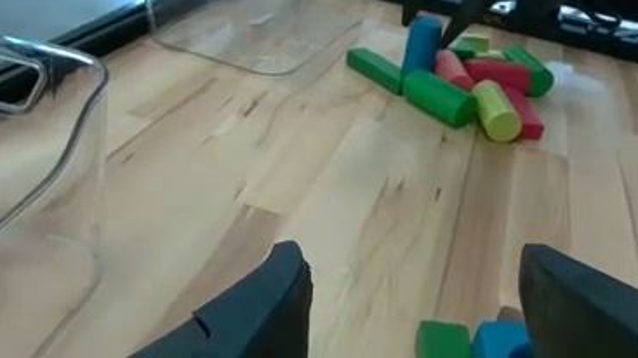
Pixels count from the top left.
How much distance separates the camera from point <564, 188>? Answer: 41.3 cm
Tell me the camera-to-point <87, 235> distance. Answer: 32.1 cm
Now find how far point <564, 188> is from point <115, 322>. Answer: 32.0 cm
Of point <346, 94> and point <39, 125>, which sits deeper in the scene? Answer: point <346, 94>
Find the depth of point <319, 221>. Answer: 35.2 cm
